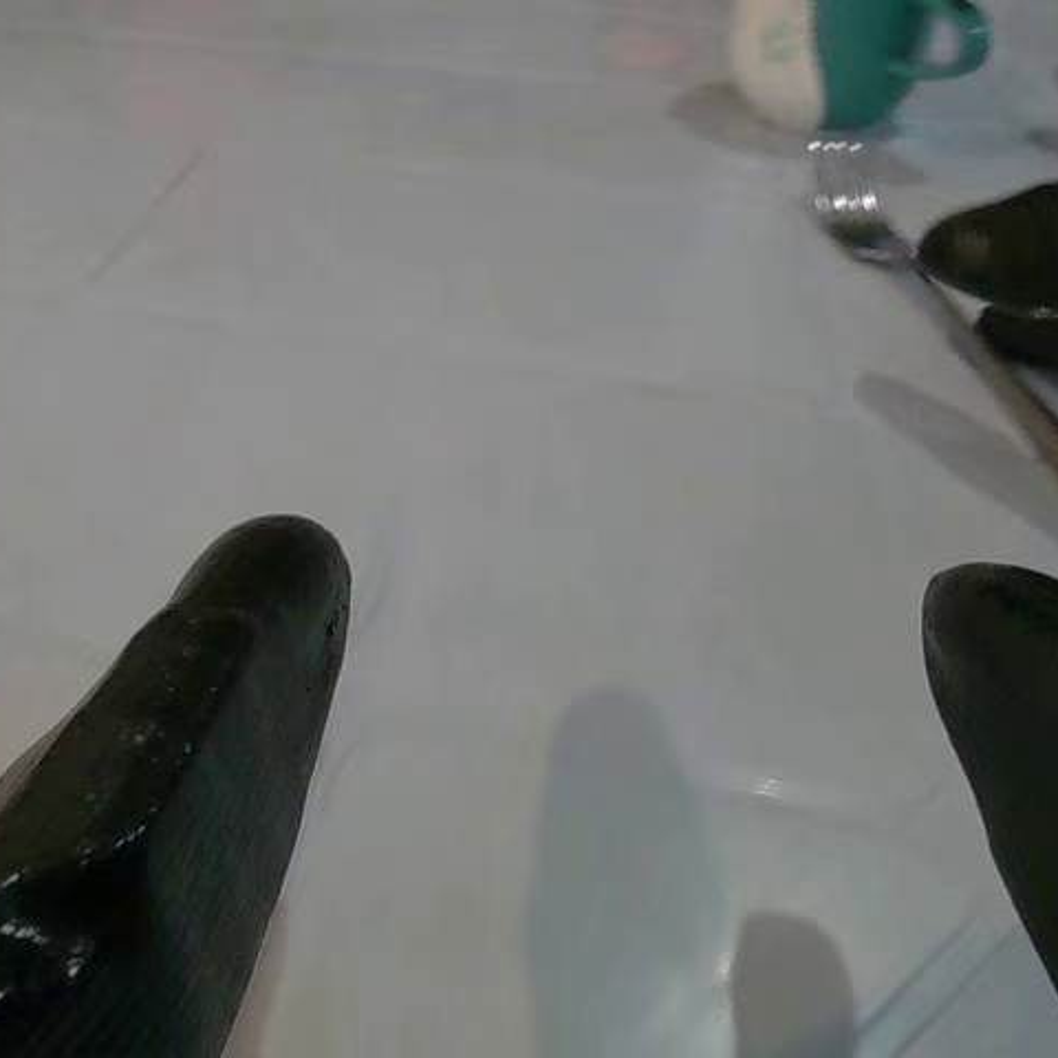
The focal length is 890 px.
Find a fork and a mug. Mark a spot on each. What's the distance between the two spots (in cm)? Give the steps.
Fork: at (970, 351), depth ≈ 24.9 cm
Mug: at (860, 58), depth ≈ 32.0 cm
Difference in the image plane ≈ 12.0 cm
Depth difference = 32.0 − 24.9 = 7.1 cm
Straight-line distance = √(difference in the image plane² + depth difference²) = √(12.0² + 7.1²) = 13.9 cm
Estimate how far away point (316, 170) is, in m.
0.322
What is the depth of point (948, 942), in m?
0.137
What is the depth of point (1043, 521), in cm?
20.3
